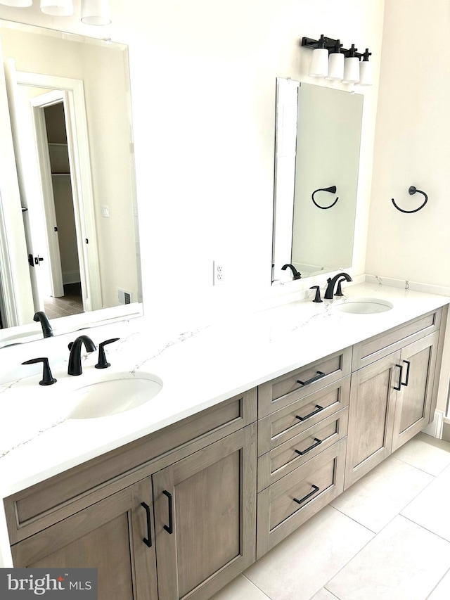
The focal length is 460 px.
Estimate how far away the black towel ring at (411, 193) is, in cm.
261.3
